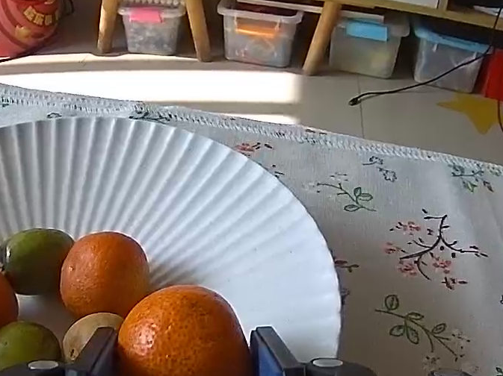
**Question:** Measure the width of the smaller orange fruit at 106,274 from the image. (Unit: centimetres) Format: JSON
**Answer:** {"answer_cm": 3.3}

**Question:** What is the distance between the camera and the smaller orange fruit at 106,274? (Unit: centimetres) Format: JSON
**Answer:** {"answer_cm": 19.5}

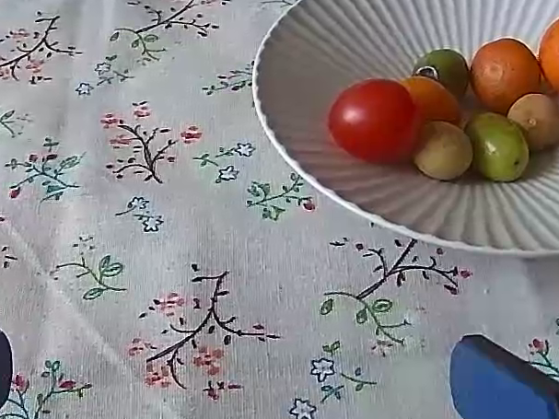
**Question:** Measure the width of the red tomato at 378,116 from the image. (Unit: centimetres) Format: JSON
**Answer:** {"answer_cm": 3.7}

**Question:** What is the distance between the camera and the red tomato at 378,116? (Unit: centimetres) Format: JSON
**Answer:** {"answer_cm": 26.9}

